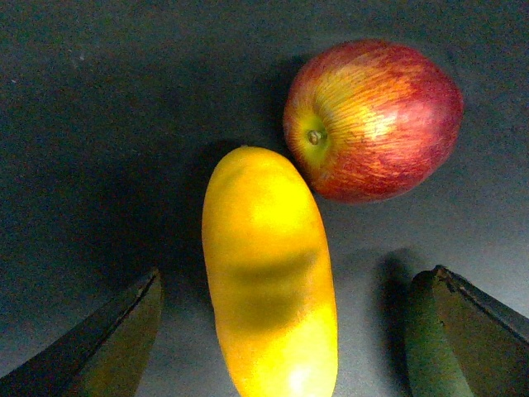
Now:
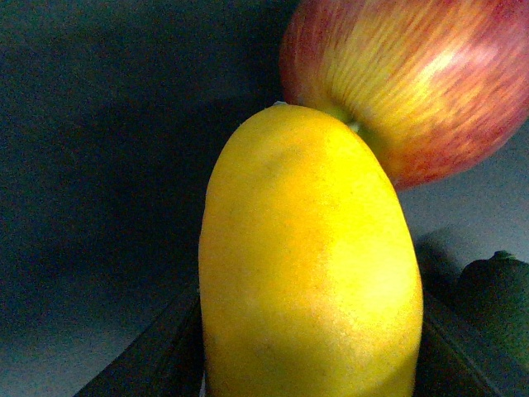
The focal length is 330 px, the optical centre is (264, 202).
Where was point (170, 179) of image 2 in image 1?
[199, 196]
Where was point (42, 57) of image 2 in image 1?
[110, 99]
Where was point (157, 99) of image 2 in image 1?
[193, 136]
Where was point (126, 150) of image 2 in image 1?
[167, 172]
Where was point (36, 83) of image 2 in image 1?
[104, 117]
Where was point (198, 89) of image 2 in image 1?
[224, 131]
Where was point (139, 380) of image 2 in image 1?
on the gripper
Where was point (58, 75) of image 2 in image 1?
[120, 113]
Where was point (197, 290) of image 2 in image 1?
on the gripper
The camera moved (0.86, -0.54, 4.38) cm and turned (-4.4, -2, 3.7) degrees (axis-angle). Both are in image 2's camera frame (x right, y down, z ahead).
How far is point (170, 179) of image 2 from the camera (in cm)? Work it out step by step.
Match in image 1: (199, 196)
Lens distortion: small
With the camera's turn undone = (199, 196) rotated by (4.4, 2, -3.7) degrees = (210, 175)
Parallax in x = 210 - 170 = 40 px
Pixels from centre = 210 - 264 = -54 px
Depth = (focal length * move right - pixels from centre * move ahead) / parallax = (330 * 0.86 - (-54) * 4.38) / 40 = (283.8 - (-236.52)) / 40 = 520.32 / 40 = 13.0 cm
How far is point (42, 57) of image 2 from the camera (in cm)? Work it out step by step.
Match in image 1: (110, 99)
Lens distortion: small
With the camera's turn undone = (110, 99) rotated by (4.4, 2, -3.7) degrees = (113, 82)
Parallax in x = 113 - 42 = 71 px
Pixels from centre = 113 - 264 = -151 px
Depth = (focal length * move right - pixels from centre * move ahead) / parallax = (330 * 0.86 - (-151) * 4.38) / 71 = (283.8 - (-661.38)) / 71 = 945.18 / 71 = 13.3 cm
